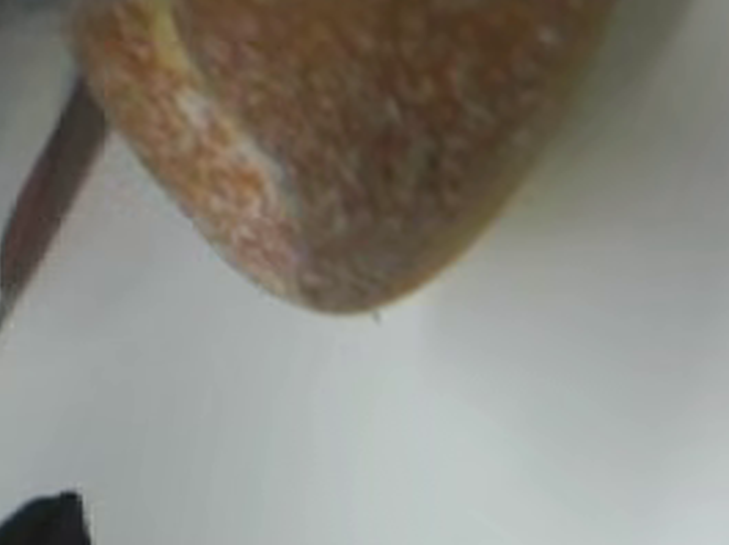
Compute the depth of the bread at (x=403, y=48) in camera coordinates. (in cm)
Roughly 12.0 cm.
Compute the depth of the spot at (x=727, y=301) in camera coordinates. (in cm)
Roughly 16.5 cm.
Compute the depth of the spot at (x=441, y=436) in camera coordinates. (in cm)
Roughly 18.8 cm.
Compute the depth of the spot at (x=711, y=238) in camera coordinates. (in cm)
Roughly 16.5 cm.
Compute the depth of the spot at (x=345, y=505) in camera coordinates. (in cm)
Roughly 19.8 cm.
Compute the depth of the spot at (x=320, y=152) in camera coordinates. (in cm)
Roughly 12.8 cm.
